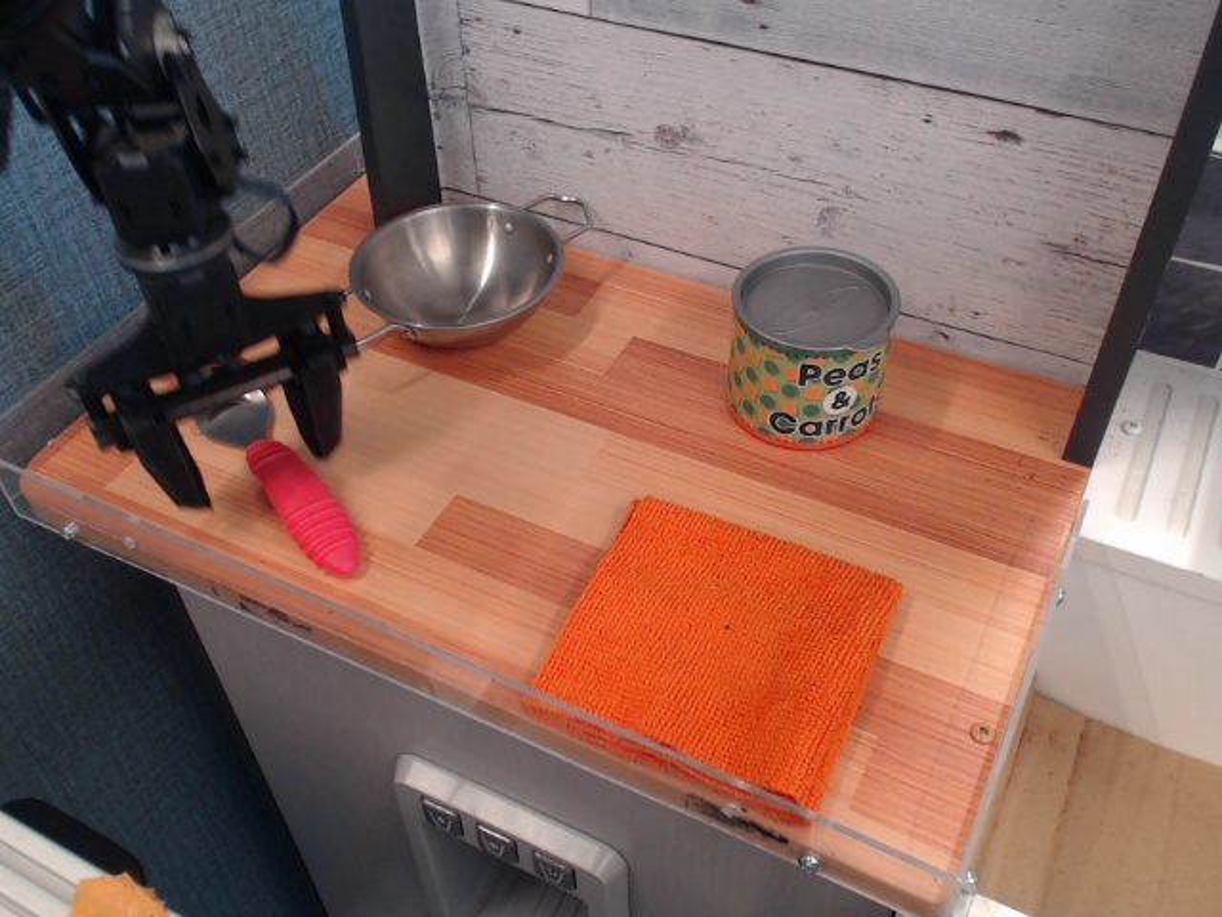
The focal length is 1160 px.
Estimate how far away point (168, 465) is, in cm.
43.2
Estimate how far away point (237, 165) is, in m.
0.40
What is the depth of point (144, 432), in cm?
41.8
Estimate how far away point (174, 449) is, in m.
0.43
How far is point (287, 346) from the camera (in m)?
0.45
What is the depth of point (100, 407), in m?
0.42
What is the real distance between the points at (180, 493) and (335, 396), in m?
0.07
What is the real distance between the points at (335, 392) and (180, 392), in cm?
5.7
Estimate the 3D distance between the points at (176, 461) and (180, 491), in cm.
1.5
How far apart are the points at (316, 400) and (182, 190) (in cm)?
10.2
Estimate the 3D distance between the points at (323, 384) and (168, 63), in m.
0.14
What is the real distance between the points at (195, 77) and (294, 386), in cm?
13.6
